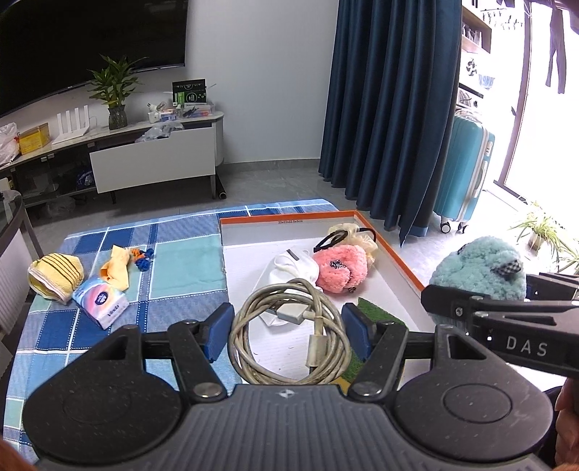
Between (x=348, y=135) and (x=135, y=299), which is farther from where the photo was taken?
(x=348, y=135)

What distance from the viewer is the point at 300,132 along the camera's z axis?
1596mm

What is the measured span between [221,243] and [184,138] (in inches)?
33.05

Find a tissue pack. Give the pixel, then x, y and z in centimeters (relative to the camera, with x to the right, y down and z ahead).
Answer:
(100, 301), at (-21.9, 6.4, 25.3)

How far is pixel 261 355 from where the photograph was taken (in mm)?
249

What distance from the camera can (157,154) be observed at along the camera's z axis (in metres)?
1.01

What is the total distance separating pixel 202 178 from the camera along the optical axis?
4.770 feet

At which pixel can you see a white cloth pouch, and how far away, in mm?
(293, 268), 295 mm

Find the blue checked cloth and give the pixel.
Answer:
(181, 261)

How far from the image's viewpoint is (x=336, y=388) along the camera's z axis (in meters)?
0.06

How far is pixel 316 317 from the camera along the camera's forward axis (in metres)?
0.14

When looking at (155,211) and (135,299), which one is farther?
(155,211)

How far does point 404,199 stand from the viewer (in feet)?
3.63

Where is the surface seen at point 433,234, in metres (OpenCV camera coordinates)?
(0.712, -0.058, 1.197)

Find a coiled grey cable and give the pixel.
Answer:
(290, 337)

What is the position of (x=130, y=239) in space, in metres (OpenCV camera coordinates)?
(-0.266, -0.011, 0.398)

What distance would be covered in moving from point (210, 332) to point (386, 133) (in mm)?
1225

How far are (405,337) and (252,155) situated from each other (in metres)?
1.65

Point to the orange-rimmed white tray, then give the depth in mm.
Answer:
(402, 267), 333 mm

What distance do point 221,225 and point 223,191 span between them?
106.0 centimetres

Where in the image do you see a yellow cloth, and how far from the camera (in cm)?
(118,266), 31.2 cm

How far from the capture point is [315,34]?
122.9 cm

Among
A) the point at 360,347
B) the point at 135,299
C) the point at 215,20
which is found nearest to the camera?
the point at 360,347
